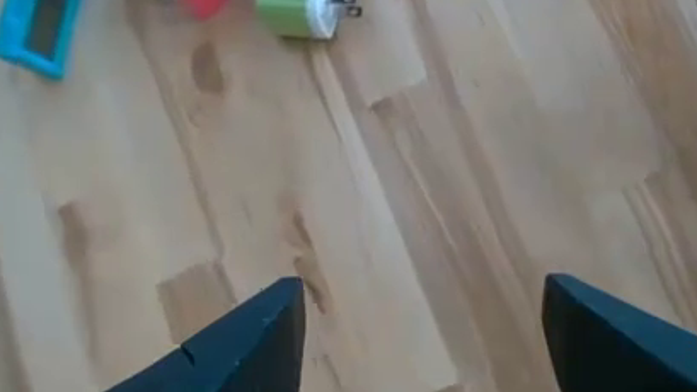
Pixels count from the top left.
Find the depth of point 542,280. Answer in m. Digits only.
0.256

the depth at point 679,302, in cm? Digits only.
24.1

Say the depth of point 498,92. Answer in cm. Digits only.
27.3

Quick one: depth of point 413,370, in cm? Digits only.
26.5

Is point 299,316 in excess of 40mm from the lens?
yes

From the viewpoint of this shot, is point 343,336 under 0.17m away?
no

